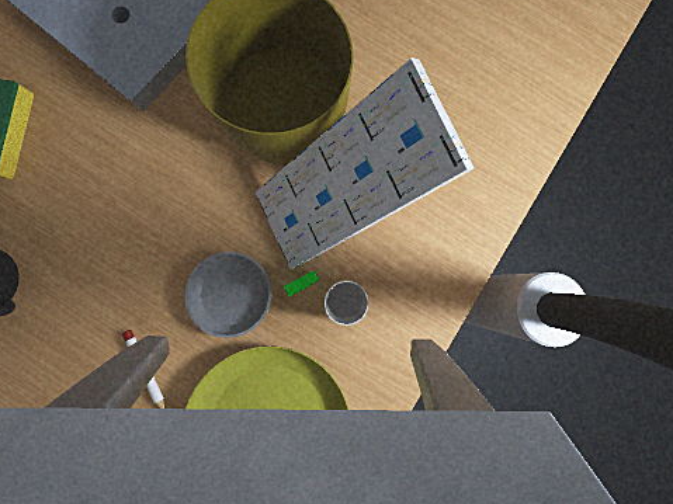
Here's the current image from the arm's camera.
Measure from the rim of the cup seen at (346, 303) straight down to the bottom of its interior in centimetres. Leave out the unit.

5.8

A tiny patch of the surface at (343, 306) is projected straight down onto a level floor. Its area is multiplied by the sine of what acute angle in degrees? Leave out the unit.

90

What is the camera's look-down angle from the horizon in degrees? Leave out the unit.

85

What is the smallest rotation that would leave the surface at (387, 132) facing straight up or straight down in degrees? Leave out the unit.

45

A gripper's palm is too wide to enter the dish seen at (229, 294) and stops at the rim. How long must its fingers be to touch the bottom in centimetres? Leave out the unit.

1.7

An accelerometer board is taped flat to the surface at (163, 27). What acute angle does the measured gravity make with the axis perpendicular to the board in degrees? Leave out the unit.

0

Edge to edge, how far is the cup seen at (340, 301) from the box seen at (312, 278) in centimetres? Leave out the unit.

1.5

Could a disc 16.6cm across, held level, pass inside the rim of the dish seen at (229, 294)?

Nope.

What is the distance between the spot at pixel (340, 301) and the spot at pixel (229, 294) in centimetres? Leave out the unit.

13.5

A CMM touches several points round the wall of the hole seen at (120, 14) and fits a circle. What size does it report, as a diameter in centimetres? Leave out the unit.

2.2

